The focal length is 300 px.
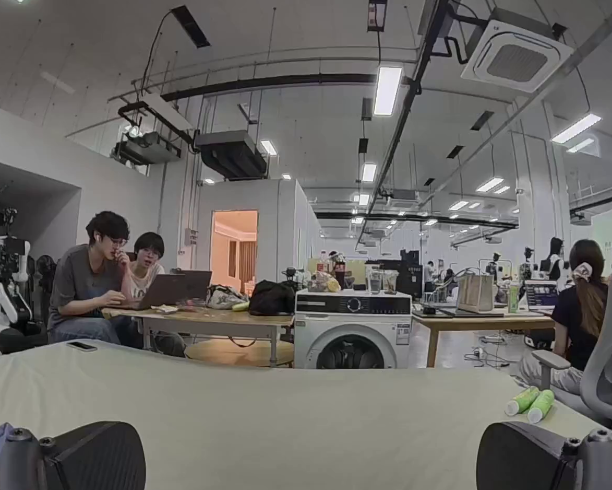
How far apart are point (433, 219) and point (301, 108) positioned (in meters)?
4.65

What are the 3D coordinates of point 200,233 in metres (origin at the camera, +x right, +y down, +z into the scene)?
(-2.410, -0.291, 6.549)

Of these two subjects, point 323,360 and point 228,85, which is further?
point 228,85

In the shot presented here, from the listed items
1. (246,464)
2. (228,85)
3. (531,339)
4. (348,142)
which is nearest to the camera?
(246,464)

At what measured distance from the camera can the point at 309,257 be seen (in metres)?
7.86

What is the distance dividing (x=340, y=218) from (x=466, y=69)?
5.75 m

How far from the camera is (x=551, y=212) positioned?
16.200 feet

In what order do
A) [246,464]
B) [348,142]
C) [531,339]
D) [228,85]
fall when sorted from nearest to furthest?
[246,464], [531,339], [228,85], [348,142]

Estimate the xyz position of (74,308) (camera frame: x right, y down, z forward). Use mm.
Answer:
(-1249, 303, 1254)

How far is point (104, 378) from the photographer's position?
2.492ft

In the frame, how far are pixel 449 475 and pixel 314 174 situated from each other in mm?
8888

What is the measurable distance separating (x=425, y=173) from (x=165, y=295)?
28.554ft

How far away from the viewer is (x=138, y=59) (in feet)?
15.72

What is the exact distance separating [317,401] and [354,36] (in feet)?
18.95

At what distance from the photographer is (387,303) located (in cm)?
140.1

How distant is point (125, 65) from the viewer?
15.951ft

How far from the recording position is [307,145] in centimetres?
848.6

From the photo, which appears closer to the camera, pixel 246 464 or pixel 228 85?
pixel 246 464

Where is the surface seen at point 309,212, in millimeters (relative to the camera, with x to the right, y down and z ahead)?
(83, -865, 7953)

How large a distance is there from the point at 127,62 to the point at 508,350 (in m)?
8.38

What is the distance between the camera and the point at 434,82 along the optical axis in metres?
5.55

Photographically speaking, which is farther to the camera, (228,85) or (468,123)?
(468,123)

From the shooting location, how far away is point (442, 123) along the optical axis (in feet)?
23.31
